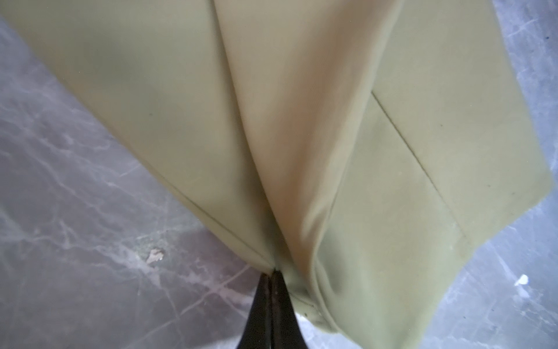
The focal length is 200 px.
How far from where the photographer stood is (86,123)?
8.6 centimetres

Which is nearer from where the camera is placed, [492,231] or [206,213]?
[206,213]

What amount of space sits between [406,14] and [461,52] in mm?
37

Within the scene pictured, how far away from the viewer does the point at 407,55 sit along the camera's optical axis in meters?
0.09

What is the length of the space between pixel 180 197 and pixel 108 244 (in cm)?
3.7

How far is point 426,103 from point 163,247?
144mm

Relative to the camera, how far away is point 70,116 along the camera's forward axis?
85 mm

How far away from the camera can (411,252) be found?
10.5 centimetres

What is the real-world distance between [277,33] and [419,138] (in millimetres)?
82

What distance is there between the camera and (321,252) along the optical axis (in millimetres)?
97

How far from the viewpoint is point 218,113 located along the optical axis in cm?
8.4

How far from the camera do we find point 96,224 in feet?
0.29

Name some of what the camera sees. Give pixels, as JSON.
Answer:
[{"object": "ridge", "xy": [290, 169]}]

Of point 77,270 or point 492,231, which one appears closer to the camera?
point 77,270

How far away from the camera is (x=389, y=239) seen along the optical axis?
3.94 inches

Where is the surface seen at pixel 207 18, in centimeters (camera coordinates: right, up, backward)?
(-2.7, 5.9, -8.1)

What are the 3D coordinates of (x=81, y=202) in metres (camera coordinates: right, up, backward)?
(-0.084, -0.013, -0.086)

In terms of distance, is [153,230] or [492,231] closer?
[153,230]
